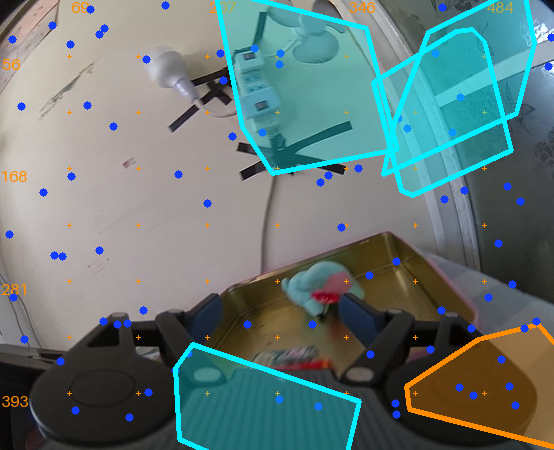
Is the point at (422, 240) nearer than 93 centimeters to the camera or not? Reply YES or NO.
YES
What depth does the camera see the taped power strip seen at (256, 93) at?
38.5 centimeters
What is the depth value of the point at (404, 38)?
32.7 centimeters
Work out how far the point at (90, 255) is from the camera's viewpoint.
50.1 centimeters
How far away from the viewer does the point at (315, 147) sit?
46.1 centimeters
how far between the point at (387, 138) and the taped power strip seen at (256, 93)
26.6 centimeters
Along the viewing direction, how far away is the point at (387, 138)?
45.5 centimeters
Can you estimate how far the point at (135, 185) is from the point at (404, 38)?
61.2 centimeters
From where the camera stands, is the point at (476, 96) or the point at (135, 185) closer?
the point at (476, 96)
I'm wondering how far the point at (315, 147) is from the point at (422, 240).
29.4 centimeters
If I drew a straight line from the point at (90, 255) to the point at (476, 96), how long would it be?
83.4 centimeters
